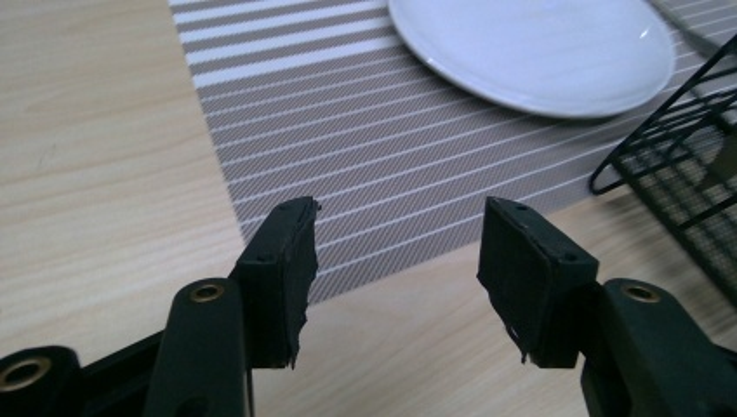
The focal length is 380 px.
Input: Give the pixel coordinates of a rack.
Output: <685, 164>
Input: More than 7.6 inches between the camera and the spot at <407, 18>?
Output: yes
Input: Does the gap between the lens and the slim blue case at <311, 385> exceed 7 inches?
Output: not visible
